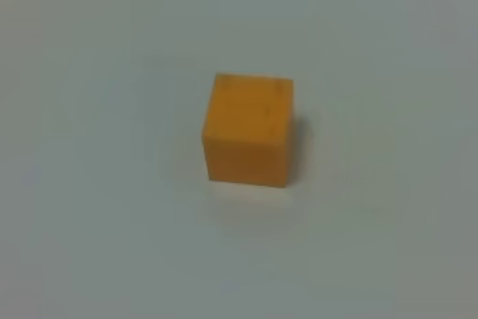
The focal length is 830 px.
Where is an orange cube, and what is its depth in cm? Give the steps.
Location: (250, 129)
Opposite edges: (243, 183), (254, 75)
Span in pixels = sqrt((254 - 243)^2 + (183 - 75)^2) = 109 px
True span ≈ 5.3 cm
Depth = focal length * true span / span in pixels = 830 * 5.3 / 109 = 40.4 cm
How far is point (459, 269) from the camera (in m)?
0.377
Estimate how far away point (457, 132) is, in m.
0.425
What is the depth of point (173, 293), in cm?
38.0
